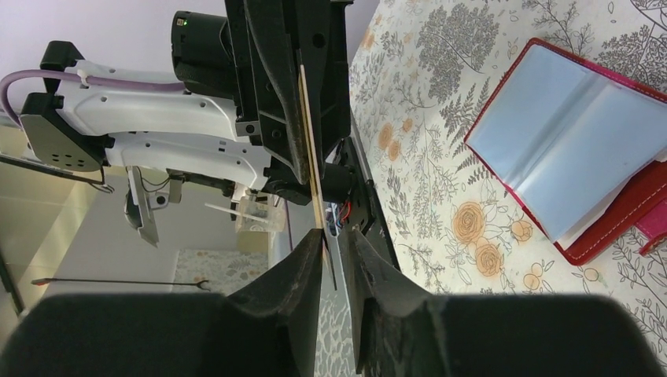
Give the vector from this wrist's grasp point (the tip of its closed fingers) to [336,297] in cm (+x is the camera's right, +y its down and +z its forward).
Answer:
(0.0, 14.7, 38.7)

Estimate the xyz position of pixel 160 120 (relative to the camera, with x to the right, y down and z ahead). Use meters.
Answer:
(-0.180, -0.073, 0.344)

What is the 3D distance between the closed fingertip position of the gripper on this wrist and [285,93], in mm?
77

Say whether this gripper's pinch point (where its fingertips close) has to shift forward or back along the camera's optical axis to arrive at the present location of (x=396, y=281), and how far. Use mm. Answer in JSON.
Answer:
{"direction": "back", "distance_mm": 64}

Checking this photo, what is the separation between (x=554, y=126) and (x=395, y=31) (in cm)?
34.3

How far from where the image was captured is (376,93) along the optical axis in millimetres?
546

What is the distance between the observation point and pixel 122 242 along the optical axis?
2.03 meters

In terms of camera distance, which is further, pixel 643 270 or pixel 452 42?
pixel 452 42

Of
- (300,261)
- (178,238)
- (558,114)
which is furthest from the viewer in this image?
(178,238)

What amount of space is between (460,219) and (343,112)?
6.63 inches

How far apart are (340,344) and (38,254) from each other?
304.2 cm

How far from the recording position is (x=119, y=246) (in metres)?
2.02

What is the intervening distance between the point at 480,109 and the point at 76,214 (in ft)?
10.31

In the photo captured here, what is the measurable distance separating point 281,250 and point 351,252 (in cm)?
82.7

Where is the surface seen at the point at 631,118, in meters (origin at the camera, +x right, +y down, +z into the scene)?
(0.180, -0.045, 0.205)

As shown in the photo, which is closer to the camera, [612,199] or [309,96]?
[309,96]

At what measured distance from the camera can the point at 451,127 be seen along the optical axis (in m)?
0.36

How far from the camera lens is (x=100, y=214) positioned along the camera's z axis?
2131 mm

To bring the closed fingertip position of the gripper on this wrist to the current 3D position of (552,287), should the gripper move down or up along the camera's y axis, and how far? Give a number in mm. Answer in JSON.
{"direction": "down", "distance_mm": 47}

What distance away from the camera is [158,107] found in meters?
0.33

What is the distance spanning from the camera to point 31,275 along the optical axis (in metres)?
2.51

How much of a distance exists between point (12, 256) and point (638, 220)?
3504 millimetres

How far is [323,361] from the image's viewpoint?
1.756 ft

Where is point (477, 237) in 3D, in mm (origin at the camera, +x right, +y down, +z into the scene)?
(125, 40, 302)

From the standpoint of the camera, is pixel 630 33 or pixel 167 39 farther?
pixel 167 39

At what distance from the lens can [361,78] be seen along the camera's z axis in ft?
2.01

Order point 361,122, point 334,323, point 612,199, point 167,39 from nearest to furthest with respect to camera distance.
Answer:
point 612,199 < point 334,323 < point 361,122 < point 167,39
